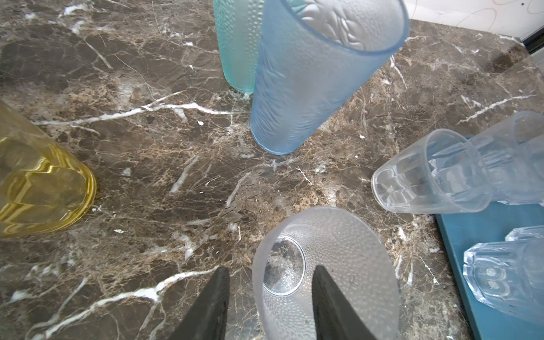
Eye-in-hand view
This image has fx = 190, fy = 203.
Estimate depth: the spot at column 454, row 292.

About 22.0cm.

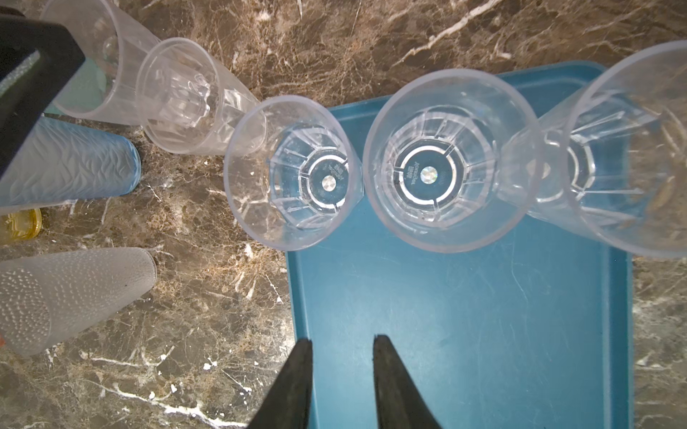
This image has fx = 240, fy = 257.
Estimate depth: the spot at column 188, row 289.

About 28.2cm.

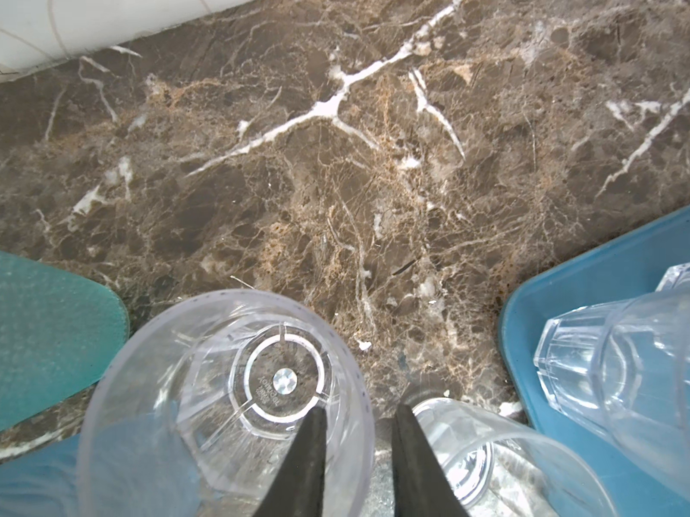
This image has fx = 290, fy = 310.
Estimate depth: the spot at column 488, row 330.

About 18.1cm.

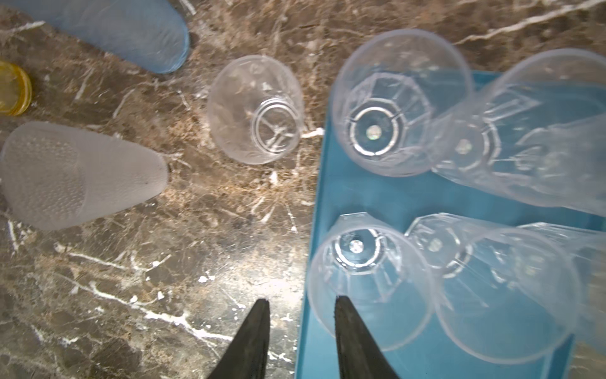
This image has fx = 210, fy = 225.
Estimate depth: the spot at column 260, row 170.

About 24.2cm.

